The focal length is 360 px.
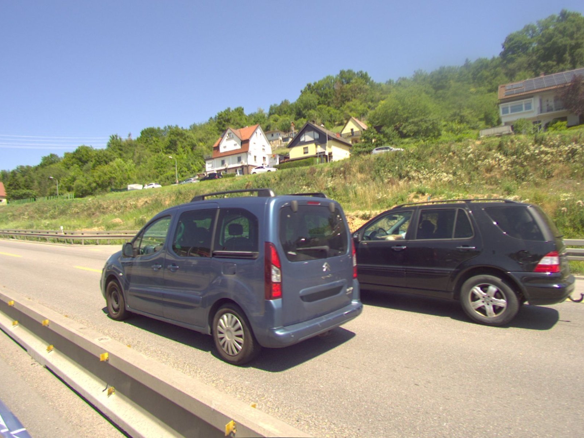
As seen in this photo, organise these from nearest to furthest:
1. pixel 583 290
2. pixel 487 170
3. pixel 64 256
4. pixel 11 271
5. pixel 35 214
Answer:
pixel 583 290
pixel 11 271
pixel 64 256
pixel 487 170
pixel 35 214

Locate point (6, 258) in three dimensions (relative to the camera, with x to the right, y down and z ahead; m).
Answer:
(-12.77, 1.75, 15.82)

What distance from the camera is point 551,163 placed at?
27449mm

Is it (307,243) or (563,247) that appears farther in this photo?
(563,247)

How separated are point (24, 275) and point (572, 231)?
1293 centimetres

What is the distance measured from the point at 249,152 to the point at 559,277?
2901 inches

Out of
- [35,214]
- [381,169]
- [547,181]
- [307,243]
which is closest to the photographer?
[307,243]

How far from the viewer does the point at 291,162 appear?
69771 mm

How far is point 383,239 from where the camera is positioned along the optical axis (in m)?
2.77

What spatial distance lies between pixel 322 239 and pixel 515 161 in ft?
103

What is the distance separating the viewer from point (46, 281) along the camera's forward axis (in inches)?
365

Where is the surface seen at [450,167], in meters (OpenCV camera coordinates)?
(13.16, -4.15, 30.85)

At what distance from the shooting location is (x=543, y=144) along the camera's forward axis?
29801 millimetres

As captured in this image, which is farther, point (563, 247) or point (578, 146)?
point (578, 146)

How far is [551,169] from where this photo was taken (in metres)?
26.9

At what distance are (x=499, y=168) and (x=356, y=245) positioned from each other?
30825mm

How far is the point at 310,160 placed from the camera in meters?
61.1

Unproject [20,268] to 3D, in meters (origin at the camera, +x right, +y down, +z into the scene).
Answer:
(-9.48, 1.67, 12.34)

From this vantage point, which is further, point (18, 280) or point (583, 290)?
point (18, 280)

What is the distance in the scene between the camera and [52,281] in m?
9.32

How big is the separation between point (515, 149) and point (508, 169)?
8.05 feet

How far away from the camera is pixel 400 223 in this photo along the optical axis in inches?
112

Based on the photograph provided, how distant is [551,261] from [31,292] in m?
9.57
